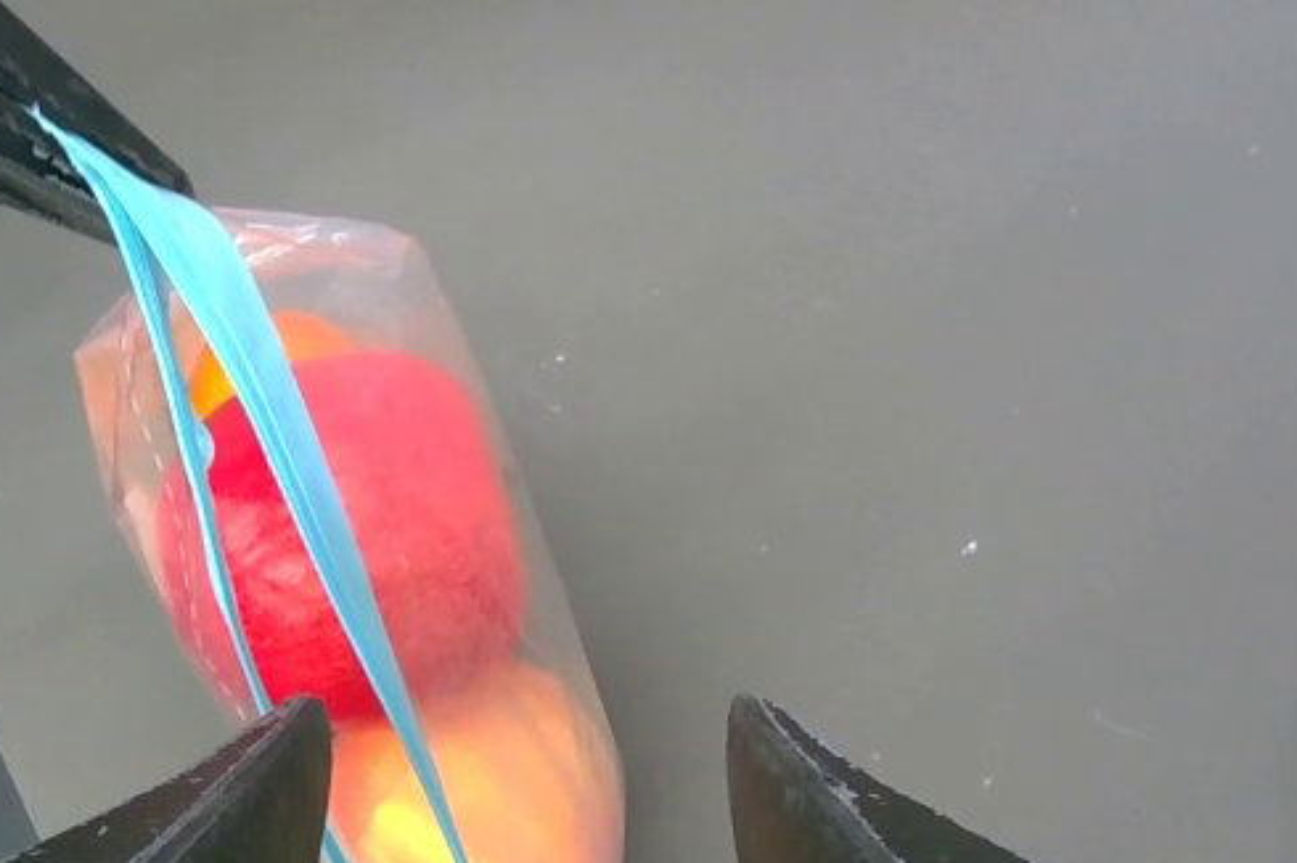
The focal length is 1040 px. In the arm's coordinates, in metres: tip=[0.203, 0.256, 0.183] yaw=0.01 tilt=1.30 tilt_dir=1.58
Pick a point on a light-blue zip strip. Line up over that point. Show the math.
Light-blue zip strip: pixel (168, 234)
Where the gripper would land: (522, 826)
Error right in the picture ~ -0.049 m
Error up in the picture ~ 0.057 m
Picture right, in the arm's axes = (cos(yaw), sin(yaw)) = (cos(0.01), sin(0.01)) = (1.000, 0.010)
Picture up, in the arm's axes = (-sin(yaw), cos(yaw)) = (-0.010, 1.000)
Move = error right * picture right + error up * picture up = -0.049 * (1.000, 0.010) + 0.057 * (-0.010, 1.000) = (-0.050, 0.057) m
Goal = tip + move = (0.203, 0.256) + (-0.050, 0.057) = (0.153, 0.313) m
Distance to move = sqrt((-0.050)**2 + 0.057**2) = 0.076 m
Lined up to begin with (within 0.02 m)? 0.076 >= 0.02, so no
